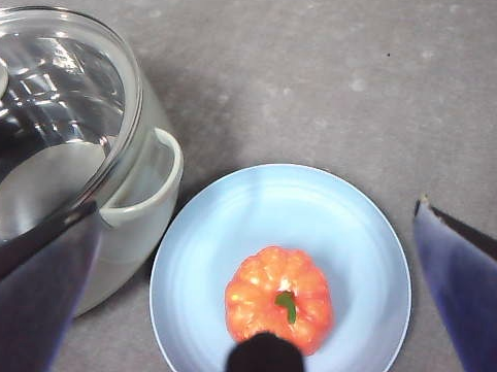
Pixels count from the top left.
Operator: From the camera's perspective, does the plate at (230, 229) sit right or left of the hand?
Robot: left
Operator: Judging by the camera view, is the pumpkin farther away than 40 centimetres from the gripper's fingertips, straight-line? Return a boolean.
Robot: false
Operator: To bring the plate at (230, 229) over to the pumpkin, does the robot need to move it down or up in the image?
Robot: down
